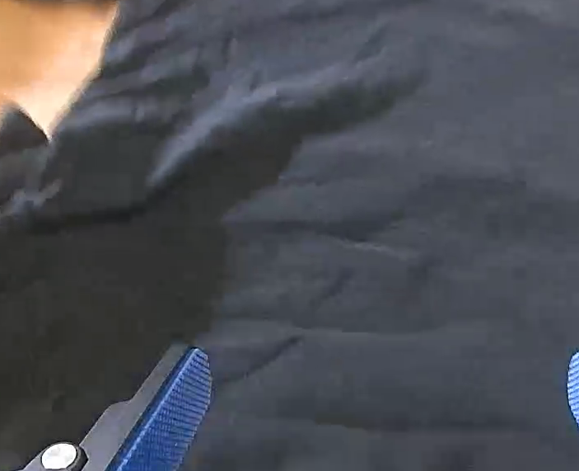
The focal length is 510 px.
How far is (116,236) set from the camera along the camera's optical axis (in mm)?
186

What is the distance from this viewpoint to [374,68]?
23.7 cm

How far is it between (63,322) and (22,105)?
0.150 metres

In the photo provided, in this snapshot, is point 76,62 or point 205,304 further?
point 76,62

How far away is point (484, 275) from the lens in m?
0.187

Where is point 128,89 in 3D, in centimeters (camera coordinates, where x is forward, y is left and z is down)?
(23.0, 8.0, -6.8)

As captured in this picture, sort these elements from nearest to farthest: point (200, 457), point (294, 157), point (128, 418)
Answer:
point (128, 418) < point (200, 457) < point (294, 157)

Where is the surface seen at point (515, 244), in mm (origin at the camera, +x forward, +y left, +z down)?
(194, -92, 4)

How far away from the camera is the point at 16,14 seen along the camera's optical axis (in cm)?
30.5

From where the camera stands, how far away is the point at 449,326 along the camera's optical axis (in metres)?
0.176

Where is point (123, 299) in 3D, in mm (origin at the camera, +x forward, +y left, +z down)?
(178, 61, 23)

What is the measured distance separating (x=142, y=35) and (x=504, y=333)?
22.9cm

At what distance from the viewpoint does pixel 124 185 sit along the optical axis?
19.3cm

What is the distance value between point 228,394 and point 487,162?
0.480 ft

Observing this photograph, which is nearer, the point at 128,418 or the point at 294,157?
the point at 128,418

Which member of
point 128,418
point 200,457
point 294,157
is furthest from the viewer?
point 294,157

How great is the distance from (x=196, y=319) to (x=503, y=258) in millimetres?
121

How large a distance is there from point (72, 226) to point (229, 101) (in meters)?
0.091

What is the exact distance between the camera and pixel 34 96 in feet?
0.844

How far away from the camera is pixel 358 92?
0.229m

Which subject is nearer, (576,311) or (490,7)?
(576,311)

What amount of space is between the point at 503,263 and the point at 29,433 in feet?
0.630

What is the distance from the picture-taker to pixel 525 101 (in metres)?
0.228
